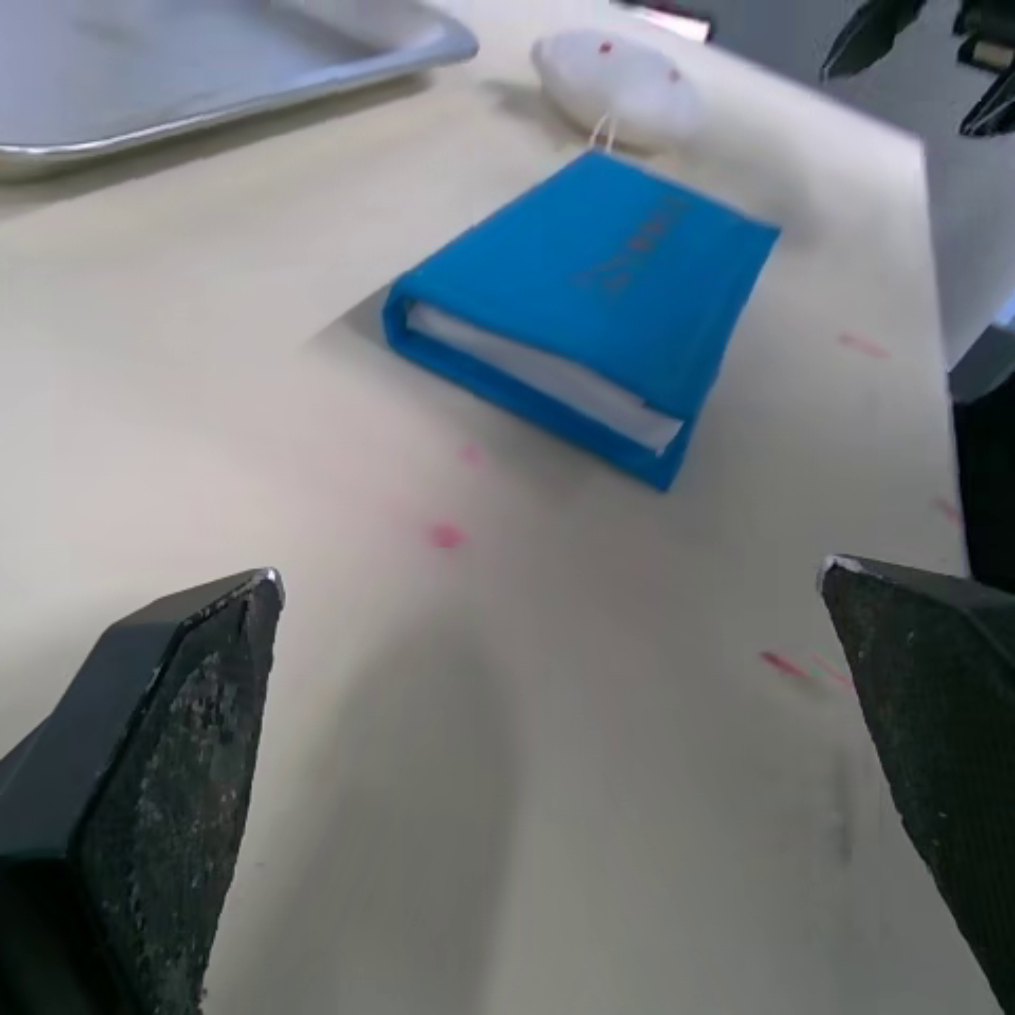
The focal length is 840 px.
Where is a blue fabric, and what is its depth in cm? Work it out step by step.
Location: (612, 269)
Edge pixels: (455, 240), (719, 359)
Span in pixels = sqrt((719 - 455)^2 + (359 - 240)^2) = 290 px
Physical span ≈ 7.9 cm
Depth = focal length * physical span / span in pixels = 840 * 7.9 / 290 = 22.9 cm
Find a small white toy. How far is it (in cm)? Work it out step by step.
Location: (622, 89)
Edge pixels: (536, 67), (700, 122)
Span in pixels = sqrt((700 - 536)^2 + (122 - 67)^2) = 173 px
Physical span ≈ 8.3 cm
Depth = focal length * physical span / span in pixels = 840 * 8.3 / 173 = 40.3 cm
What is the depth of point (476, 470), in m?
0.195
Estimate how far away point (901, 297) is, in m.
0.374
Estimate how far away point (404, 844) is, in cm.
12.4
